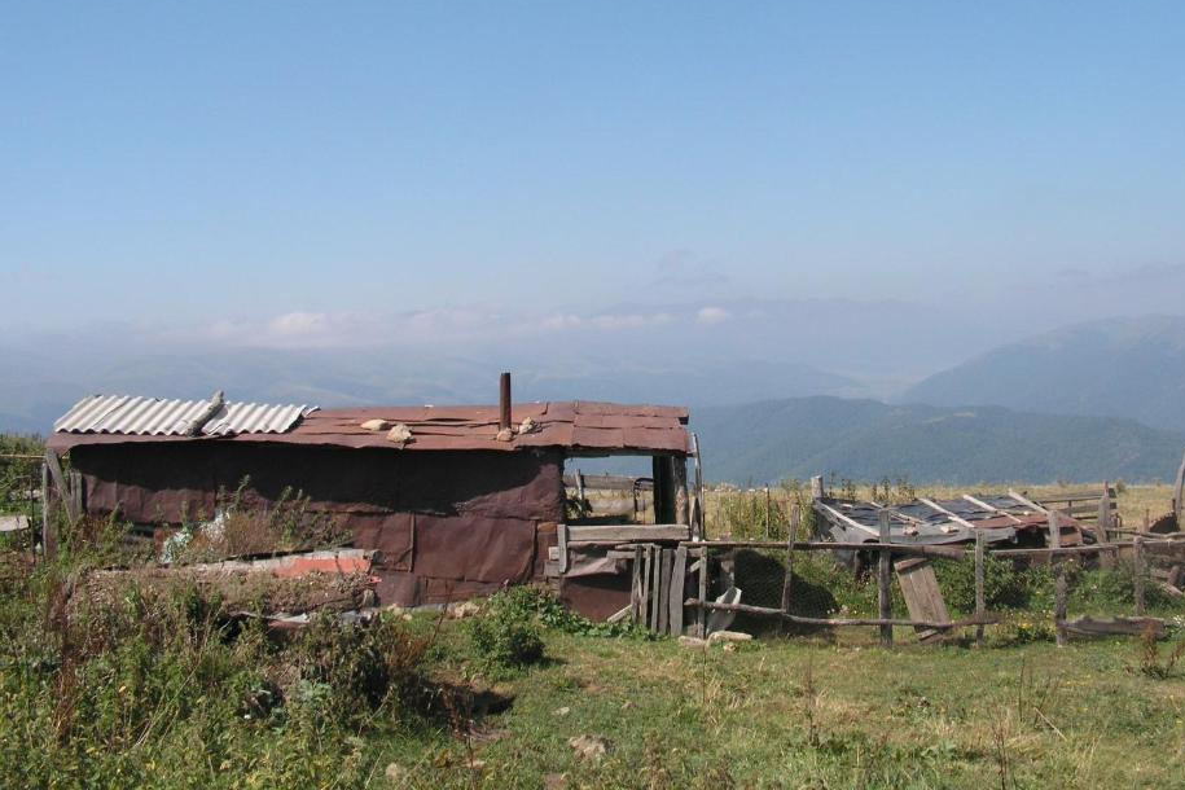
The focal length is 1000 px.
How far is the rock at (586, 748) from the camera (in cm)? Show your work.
Edge pixels: (568, 746), (608, 748)
True size ~ 35.2 cm
Size in the image = sqrt((608 - 568)**2 + (748 - 746)**2) = 40 px
Depth = focal length * true size / size in the image = 1000 * 35.2 / 40 = 880.0 cm
